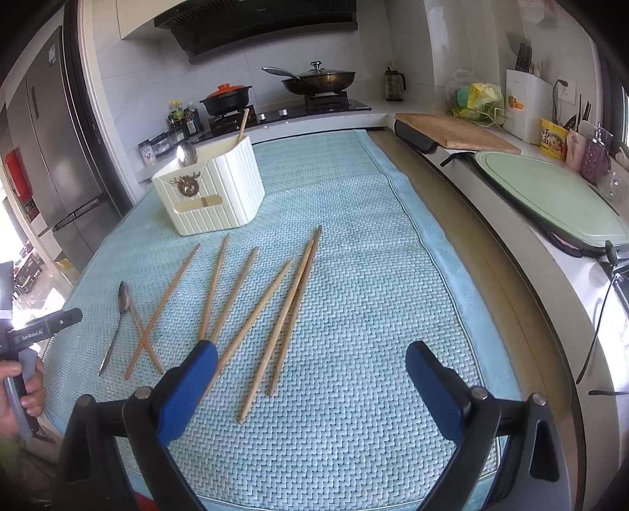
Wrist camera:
Question: For this image, determine the depth of the spot at <162, 402>. [centimetres]
Answer: It's 6.2 cm away.

Question: For this image, determine the depth of the spot at <165, 385>. [centimetres]
Answer: It's 7.0 cm away.

Question: For this image, determine the depth of the spot at <181, 330>. [centimetres]
Answer: It's 25.4 cm away.

Question: For this image, determine the depth of the spot at <113, 268>. [centimetres]
Answer: It's 38.7 cm away.

Question: For this image, determine the depth of the spot at <407, 142>. [centimetres]
Answer: It's 53.7 cm away.

Question: For this image, determine the depth of the spot at <126, 352>. [centimetres]
Answer: It's 23.6 cm away.

